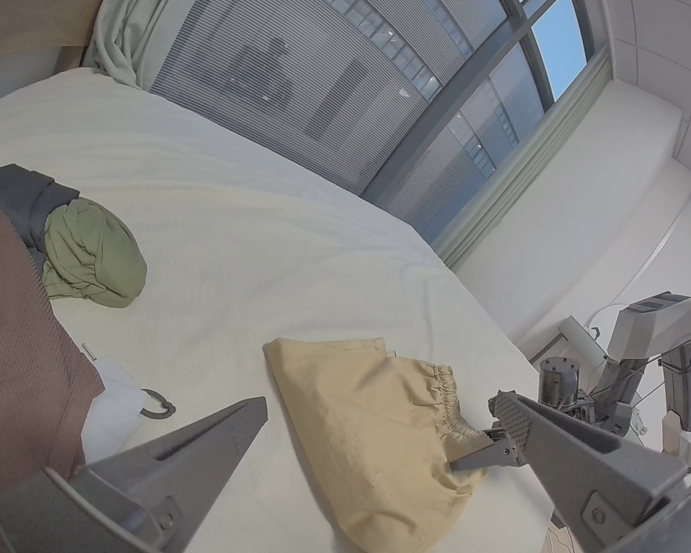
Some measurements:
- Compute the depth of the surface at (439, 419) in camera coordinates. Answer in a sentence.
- Along the camera's viewing axis, the surface at (439, 419) is 28.7 centimeters out.
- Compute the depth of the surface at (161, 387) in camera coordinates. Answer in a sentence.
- Along the camera's viewing axis, the surface at (161, 387) is 17.3 centimeters out.
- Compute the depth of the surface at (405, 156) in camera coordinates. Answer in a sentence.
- Along the camera's viewing axis, the surface at (405, 156) is 135.8 centimeters out.
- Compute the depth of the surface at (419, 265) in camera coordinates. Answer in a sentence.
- Along the camera's viewing axis, the surface at (419, 265) is 94.7 centimeters out.
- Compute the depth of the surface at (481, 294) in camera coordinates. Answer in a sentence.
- Along the camera's viewing axis, the surface at (481, 294) is 197.6 centimeters out.
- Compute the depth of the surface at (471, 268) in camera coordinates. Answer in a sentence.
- Along the camera's viewing axis, the surface at (471, 268) is 203.8 centimeters out.
